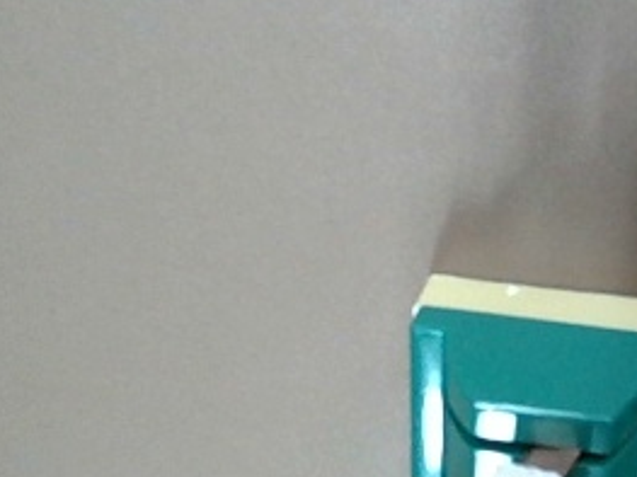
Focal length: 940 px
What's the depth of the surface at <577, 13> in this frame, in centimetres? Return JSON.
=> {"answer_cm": 18.0}
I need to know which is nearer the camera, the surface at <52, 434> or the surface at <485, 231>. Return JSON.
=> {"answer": "surface at <485, 231>"}
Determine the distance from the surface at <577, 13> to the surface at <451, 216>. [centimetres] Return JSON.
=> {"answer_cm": 5.2}
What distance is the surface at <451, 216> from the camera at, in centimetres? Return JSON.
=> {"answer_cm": 20.6}
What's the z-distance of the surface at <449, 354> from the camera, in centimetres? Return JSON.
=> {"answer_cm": 18.4}
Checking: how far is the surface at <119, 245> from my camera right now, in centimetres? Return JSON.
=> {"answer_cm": 24.0}
